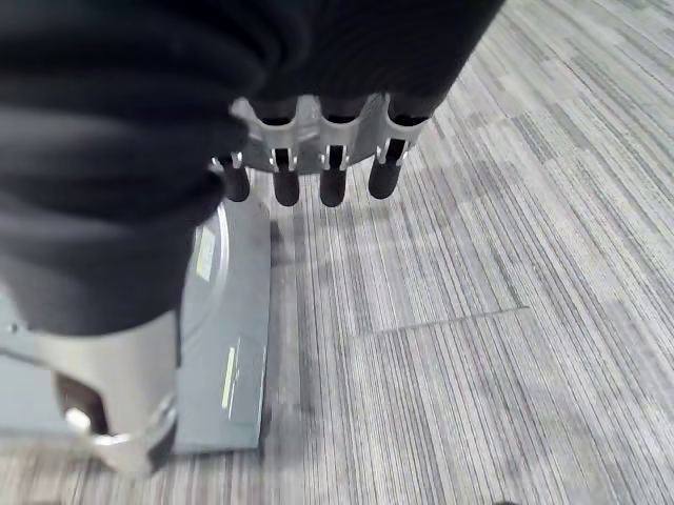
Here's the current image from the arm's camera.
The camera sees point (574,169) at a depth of 58 cm.
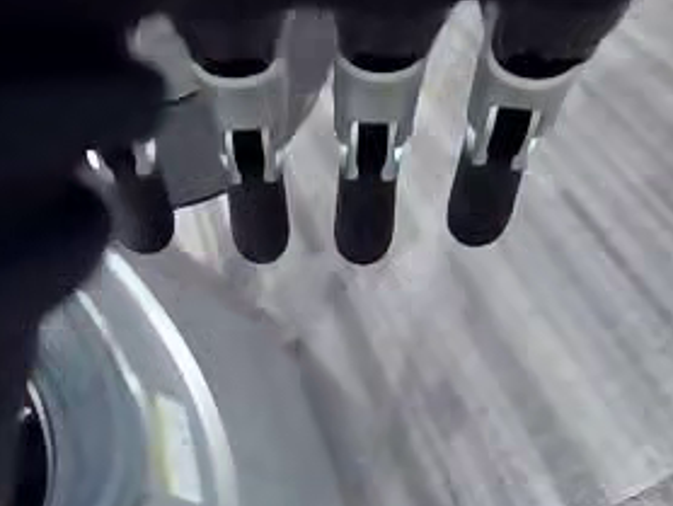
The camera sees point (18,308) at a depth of 7 cm.
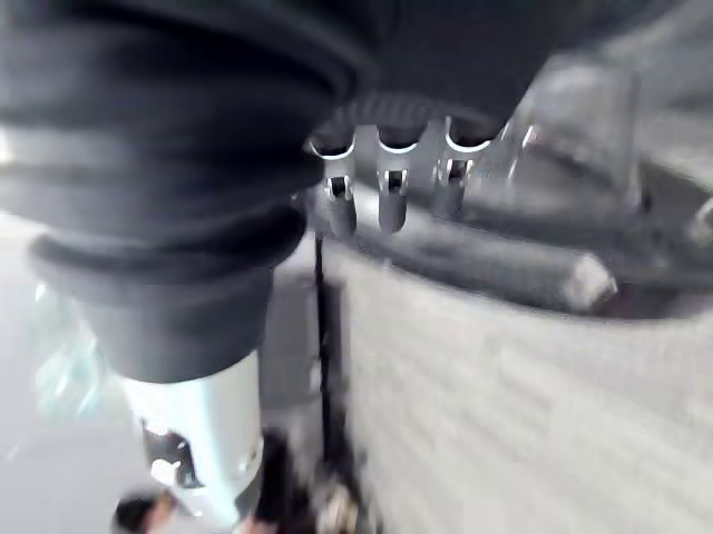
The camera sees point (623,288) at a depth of 23 cm.
